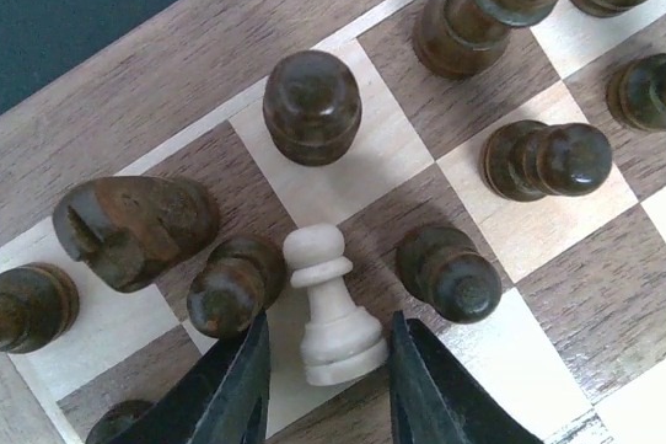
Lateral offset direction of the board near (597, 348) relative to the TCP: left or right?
right
